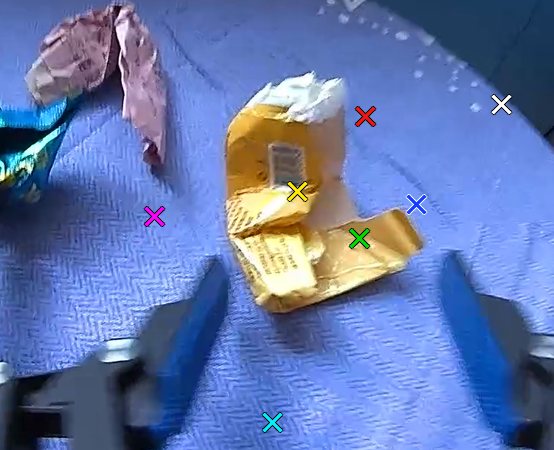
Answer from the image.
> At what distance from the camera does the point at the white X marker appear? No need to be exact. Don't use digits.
two hundred fifteen millimetres
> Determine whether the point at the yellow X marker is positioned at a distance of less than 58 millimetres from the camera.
no
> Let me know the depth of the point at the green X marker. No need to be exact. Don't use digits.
one hundred fifty-one millimetres
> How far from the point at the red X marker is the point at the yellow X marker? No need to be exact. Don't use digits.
sixty-six millimetres
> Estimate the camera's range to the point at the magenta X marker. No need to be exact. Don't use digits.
one hundred forty-eight millimetres
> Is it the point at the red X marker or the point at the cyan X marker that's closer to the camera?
the point at the cyan X marker
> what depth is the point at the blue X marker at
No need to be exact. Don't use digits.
one hundred seventy-three millimetres
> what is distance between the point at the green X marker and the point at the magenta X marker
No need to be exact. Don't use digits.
sixty-nine millimetres
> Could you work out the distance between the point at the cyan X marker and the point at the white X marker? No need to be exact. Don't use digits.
one hundred ninety-four millimetres
